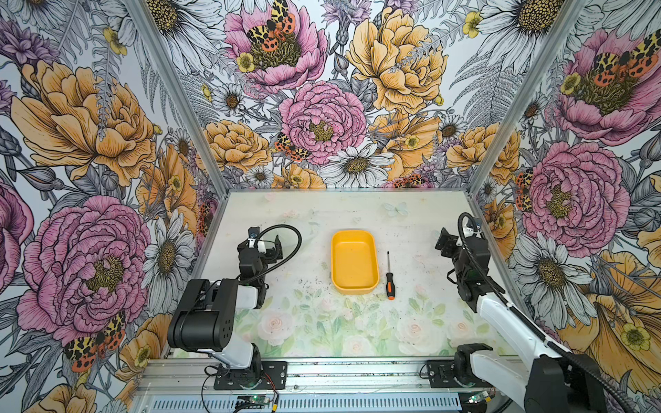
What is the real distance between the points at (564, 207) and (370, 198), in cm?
69.0
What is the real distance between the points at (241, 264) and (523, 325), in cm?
65.3
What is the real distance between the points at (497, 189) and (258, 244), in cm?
98.5
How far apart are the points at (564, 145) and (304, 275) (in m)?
0.925
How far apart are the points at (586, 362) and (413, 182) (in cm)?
93.0
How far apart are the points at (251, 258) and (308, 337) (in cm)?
32.1
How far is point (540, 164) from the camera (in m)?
0.872
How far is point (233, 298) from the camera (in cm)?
51.4
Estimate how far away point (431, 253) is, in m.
1.026
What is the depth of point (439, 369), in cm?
75.7
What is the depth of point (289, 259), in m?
0.720
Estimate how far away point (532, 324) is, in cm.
49.0
